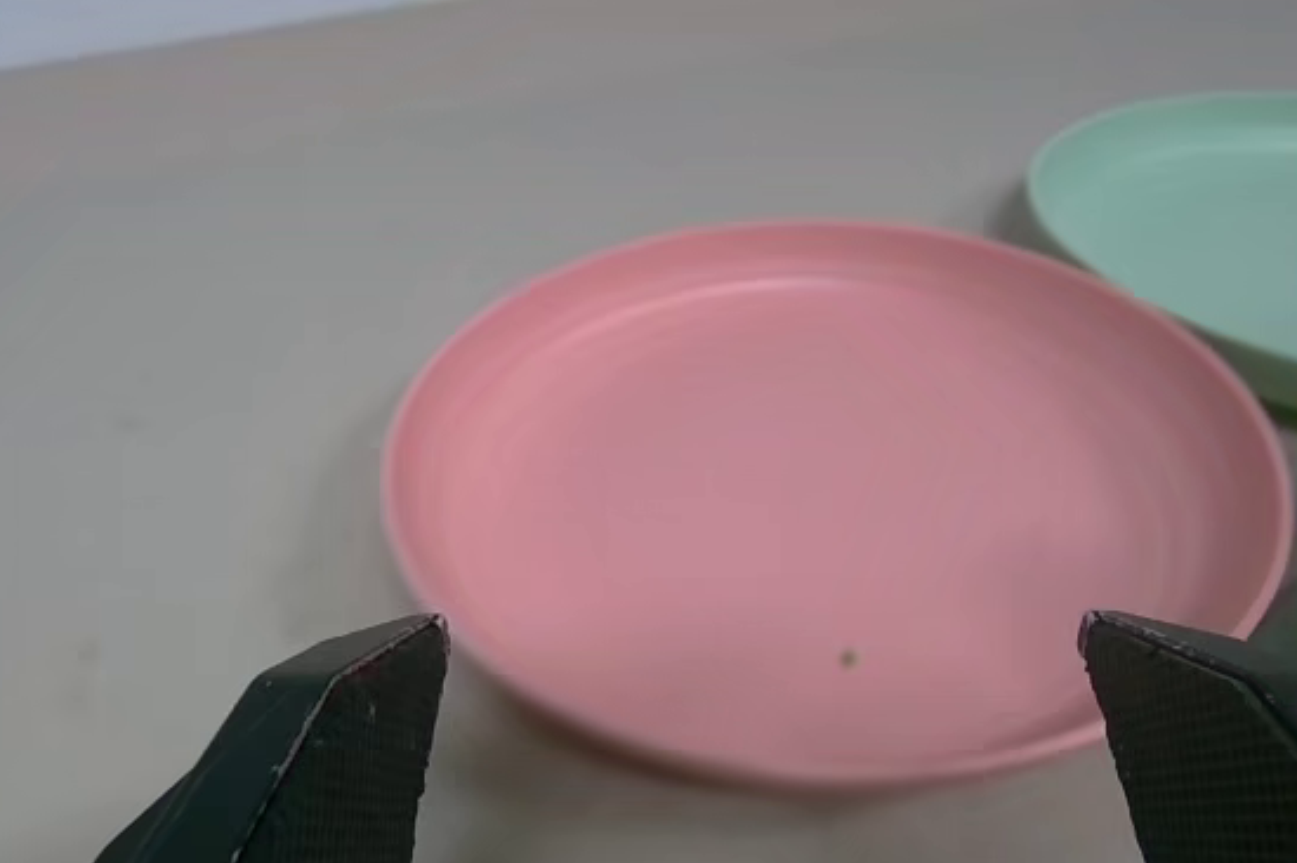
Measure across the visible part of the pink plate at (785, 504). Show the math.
Physical span ~ 18.1 cm
Edges: (385, 504), (1291, 504)
Span in the image = 1291 - 385 = 906 px
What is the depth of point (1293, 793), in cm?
6.8
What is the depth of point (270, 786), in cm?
6.5
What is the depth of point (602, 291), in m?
0.265
